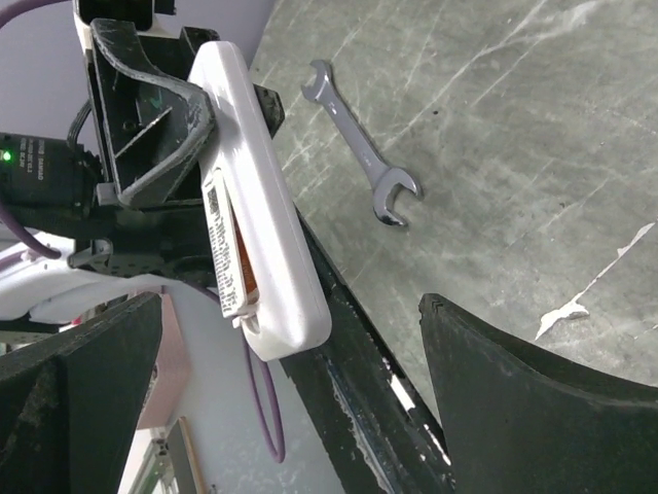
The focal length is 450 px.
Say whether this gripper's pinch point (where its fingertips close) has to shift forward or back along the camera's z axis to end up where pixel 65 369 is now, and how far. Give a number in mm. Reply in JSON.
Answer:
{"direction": "back", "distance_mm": 62}

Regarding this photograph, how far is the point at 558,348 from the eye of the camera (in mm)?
269

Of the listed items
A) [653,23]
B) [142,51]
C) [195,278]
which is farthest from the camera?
[195,278]

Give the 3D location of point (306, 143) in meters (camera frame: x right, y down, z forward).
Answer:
(-0.025, -0.113, 0.488)

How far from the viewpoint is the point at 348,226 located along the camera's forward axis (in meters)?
0.424

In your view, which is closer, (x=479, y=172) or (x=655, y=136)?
(x=655, y=136)

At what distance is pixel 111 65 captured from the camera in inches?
8.74

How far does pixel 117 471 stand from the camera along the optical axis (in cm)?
11.1

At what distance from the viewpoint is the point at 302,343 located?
0.158m

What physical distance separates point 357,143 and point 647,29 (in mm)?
224

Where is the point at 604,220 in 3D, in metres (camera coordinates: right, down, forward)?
(0.153, -0.015, 0.255)

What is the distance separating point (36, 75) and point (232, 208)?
52.8cm

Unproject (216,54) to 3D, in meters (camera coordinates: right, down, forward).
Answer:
(-0.046, -0.078, 0.178)

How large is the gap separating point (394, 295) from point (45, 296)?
0.341m

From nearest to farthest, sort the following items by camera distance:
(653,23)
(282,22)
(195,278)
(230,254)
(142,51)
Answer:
(230,254)
(142,51)
(653,23)
(195,278)
(282,22)

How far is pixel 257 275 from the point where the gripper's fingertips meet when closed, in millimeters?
22

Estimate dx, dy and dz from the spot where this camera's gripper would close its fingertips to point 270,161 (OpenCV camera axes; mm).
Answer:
(-9, -51, 22)

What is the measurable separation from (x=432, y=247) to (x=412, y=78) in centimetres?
14.3

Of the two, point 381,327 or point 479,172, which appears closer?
point 479,172

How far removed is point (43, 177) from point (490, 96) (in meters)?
0.303

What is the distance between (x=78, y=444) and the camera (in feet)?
0.301

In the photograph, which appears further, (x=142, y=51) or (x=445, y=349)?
(x=142, y=51)

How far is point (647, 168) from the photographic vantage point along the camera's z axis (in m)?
0.241

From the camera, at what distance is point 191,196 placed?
0.229m

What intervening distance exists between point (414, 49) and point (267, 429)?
0.413 meters

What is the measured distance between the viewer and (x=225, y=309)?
177 mm

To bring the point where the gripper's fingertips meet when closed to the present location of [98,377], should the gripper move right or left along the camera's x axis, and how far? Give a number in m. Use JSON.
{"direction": "left", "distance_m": 0.040}
